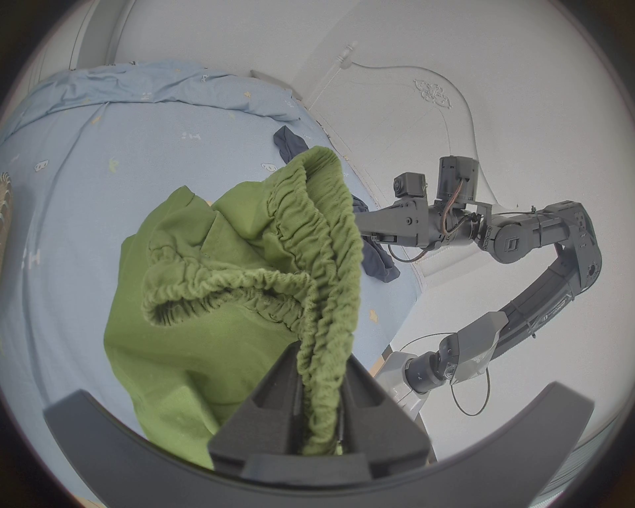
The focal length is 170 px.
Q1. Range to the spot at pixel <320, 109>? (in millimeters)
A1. 928 millimeters

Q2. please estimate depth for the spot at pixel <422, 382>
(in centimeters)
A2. 27.2 centimeters

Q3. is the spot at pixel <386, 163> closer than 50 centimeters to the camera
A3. no

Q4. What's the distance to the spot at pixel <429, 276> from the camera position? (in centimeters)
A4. 67.8 centimeters

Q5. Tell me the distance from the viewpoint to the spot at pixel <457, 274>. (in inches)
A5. 23.1 inches

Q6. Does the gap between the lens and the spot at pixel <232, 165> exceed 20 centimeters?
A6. yes

